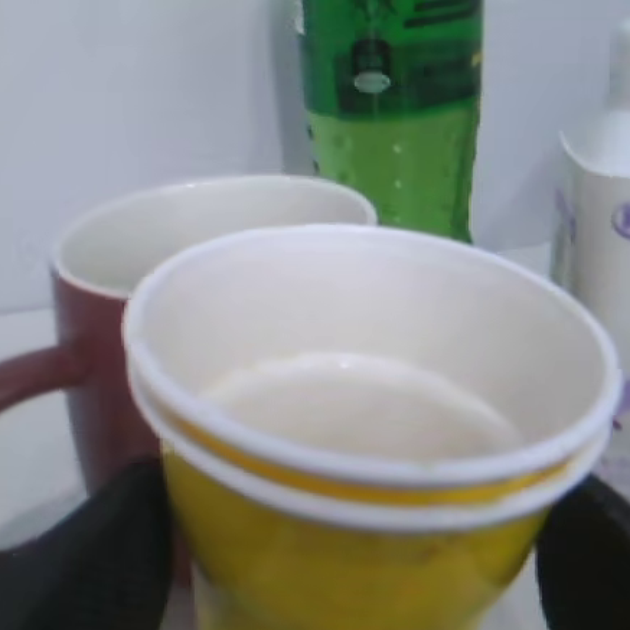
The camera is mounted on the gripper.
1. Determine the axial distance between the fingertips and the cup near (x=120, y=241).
About 7.8 cm.
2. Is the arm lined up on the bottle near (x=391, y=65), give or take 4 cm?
nope
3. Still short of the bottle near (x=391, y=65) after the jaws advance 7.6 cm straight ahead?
yep
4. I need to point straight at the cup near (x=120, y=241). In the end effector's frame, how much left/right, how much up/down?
It's 5.9 cm left and 2.6 cm up in the gripper's frame.
